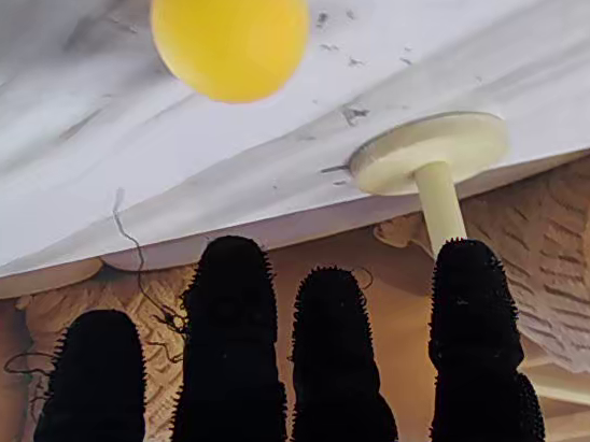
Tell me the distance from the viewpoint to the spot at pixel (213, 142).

27.7cm

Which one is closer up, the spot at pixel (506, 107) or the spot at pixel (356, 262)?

The spot at pixel (506, 107)

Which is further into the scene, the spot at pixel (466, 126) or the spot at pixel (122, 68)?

The spot at pixel (466, 126)

